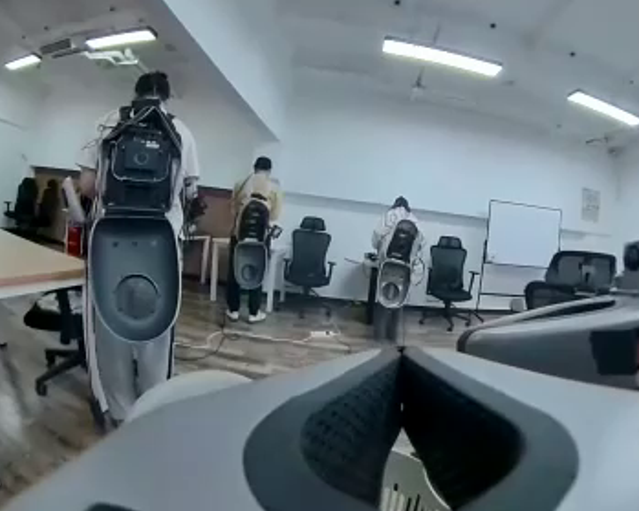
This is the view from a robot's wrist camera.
Subtracting the depth of point (240,345) from that of point (550,171) gives 0.74 m.
Subtracting the depth of point (517,26) from that of point (315,57) gives 1.23 m.
Subtracting the depth of point (185,361) from that of point (273,279) gives 1.24 m.
Going straight from point (447,76) to point (273,279) covers 3.13 m.
Along the camera's viewing axis, point (447,76) is 2.62 m out.
Measured point to point, point (240,345) and point (550,171) are 4.37 m apart.
In the real scene, point (315,57) and point (517,26) are separated by 2.31 m, point to point.
